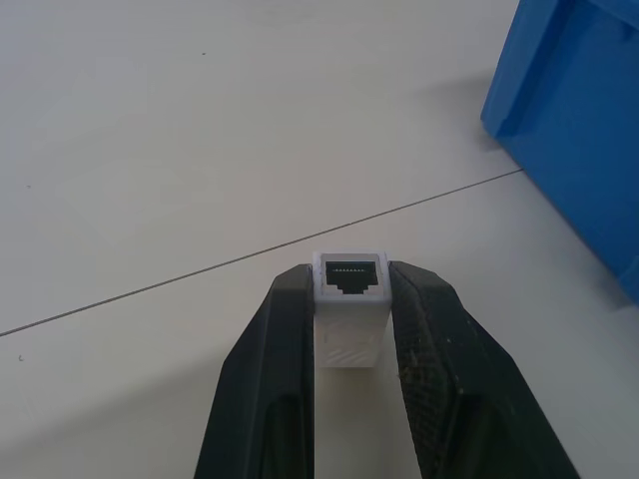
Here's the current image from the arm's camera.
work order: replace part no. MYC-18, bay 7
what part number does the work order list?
MYC-18

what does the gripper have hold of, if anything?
a small white connector with a socket

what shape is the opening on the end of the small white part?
roughly rectangular with a stepped notch

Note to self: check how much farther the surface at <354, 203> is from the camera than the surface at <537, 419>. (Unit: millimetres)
105

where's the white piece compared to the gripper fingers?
it's between the tips of the two dark fingers.

